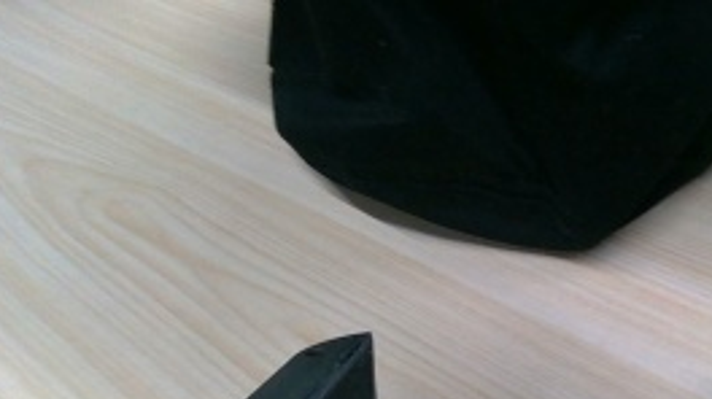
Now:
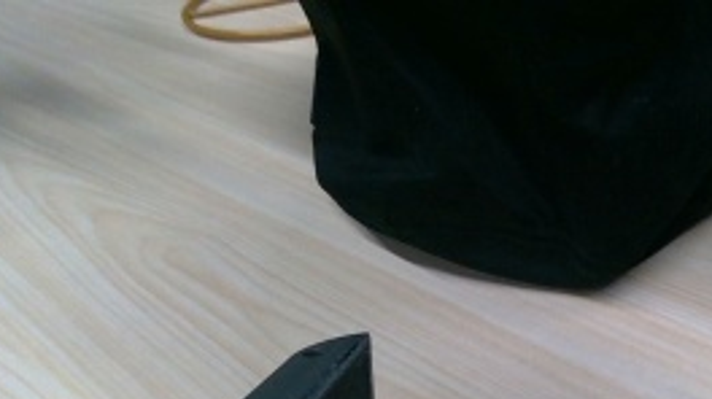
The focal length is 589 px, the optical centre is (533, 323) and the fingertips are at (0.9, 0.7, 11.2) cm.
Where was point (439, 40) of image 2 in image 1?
out of view
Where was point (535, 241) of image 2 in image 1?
[514, 197]
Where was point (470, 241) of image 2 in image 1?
[443, 196]
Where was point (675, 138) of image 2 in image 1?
[669, 86]
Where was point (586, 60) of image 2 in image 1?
out of view
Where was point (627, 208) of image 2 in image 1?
[614, 163]
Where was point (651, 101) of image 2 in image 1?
[644, 41]
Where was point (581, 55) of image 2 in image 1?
out of view
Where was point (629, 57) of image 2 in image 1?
out of view
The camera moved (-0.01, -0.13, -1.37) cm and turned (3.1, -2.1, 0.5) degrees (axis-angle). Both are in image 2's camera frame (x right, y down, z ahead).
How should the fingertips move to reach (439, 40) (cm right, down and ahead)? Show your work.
In image 1: out of view, so can't triangulate
Estimated depth ≈ 15.3 cm
Right of the camera = (x - centre x) × depth / focal length = (439 - 533) × 15.3 / 589 = -2.4 cm
Down from the camera = (y - centre y) × depth / focal length = (40 - 323) × 15.3 / 589 = -7.4 cm
Offset = (right, down, depth) - fingertips = (-2.4, -7.4, 15.3) - (0.9, 0.7, 11.2) = (-3.3, -8.1, 4.1) cm
Between the fingers? no
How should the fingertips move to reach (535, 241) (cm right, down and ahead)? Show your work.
In image 1: (514, 197)
Lens distortion: small
Without the rotation = (514, 197) rotated by (-3.1, 2.1, -0.5) degrees = (535, 230)
Parallax in y = 230 - 241 = -11 px
Pixels from centre = 230 - 323 = -93 px
Depth = (focal length × move down - pixels from centre × move ahead) / parallax = (589 × (-0.13) - (-93) × (-1.37)) / (-11) = (-76.57 - 127.41) / (-11) = -203.98 / (-11) = 18.5 cm
Right of the camera = (x - centre x) × depth / focal length = (535 - 533) × 18.5 / 589 = 0.1 cm
Down from the camera = (y - centre y) × depth / focal length = (241 - 323) × 18.5 / 589 = -2.6 cm
Offset = (right, down, depth) - fingertips = (0.1, -2.6, 18.5) - (0.9, 0.7, 11.2) = (-0.8, -3.3, 7.3) cm
Between the fingers? no
